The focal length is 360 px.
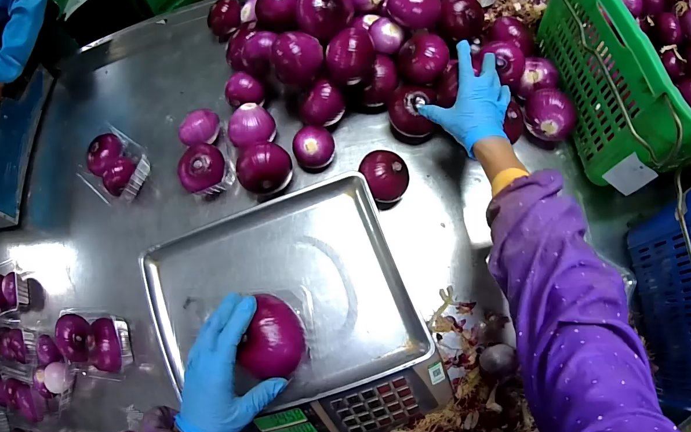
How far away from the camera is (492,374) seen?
1.439 feet

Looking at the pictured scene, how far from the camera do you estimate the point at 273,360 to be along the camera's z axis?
338 millimetres

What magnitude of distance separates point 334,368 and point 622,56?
54.9 centimetres

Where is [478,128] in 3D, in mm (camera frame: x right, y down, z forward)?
(166, -110, 417)

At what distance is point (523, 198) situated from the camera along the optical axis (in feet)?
1.083

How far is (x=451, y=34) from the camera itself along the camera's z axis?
1.734 feet

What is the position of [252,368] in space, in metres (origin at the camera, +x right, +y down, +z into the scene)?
(-0.102, 0.156, 0.338)

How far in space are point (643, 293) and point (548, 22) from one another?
1.777 feet

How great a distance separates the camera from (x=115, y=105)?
2.302ft

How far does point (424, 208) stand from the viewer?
1.829 feet

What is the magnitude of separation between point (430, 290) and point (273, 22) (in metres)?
0.515

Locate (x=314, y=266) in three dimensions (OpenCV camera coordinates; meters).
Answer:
(-0.038, 0.061, 0.431)

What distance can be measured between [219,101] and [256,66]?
0.397 ft

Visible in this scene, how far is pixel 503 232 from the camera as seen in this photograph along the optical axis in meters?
0.342

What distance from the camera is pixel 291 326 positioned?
1.179ft

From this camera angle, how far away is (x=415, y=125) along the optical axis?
56.2cm

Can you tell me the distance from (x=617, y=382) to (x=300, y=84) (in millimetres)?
545
